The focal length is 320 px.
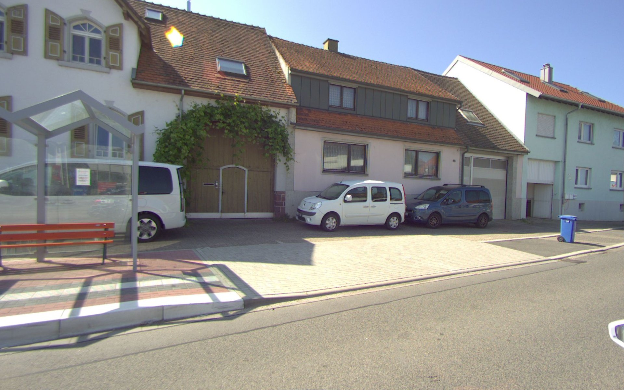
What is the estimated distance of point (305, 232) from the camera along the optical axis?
33.7 feet

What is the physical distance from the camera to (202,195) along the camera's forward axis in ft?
39.7

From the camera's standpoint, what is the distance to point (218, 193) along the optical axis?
12.3 meters

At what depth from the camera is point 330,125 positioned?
13332 mm

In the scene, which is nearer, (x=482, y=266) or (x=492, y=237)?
(x=482, y=266)

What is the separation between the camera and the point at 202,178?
39.6 ft

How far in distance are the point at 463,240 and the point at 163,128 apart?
10417mm

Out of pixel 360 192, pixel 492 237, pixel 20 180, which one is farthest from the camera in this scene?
pixel 360 192

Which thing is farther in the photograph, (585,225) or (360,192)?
(585,225)

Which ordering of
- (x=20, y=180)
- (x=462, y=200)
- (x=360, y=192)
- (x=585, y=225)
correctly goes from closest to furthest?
(x=20, y=180) < (x=360, y=192) < (x=462, y=200) < (x=585, y=225)

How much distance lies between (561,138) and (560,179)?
2.50 meters

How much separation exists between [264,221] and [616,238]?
13549 millimetres

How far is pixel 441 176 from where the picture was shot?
16.4 m

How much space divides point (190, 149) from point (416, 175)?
34.1 ft

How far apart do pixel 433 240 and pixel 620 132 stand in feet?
78.4

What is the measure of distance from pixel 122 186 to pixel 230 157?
5992mm

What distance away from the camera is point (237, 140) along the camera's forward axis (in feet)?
38.5

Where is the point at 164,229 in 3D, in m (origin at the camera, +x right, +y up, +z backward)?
(-4.49, -0.93, -9.58)

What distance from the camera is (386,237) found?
10152 millimetres

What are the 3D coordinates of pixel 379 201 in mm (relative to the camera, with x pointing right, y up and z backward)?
(2403, -152, -11907)

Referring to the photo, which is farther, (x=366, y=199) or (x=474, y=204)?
(x=474, y=204)

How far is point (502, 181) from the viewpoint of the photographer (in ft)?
61.5

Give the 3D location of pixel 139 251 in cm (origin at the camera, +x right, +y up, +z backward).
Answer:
(-369, -110, -676)
